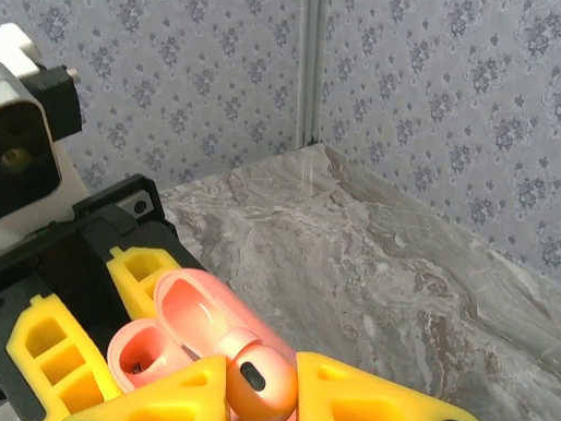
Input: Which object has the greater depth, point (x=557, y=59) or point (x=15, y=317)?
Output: point (x=557, y=59)
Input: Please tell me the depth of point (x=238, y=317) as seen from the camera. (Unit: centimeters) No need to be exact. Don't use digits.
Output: eleven centimetres
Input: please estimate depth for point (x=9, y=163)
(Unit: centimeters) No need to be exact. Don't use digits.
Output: eleven centimetres
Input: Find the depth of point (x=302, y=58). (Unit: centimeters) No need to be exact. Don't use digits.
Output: eighty-seven centimetres
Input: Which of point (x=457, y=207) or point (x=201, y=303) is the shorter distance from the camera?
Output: point (x=201, y=303)
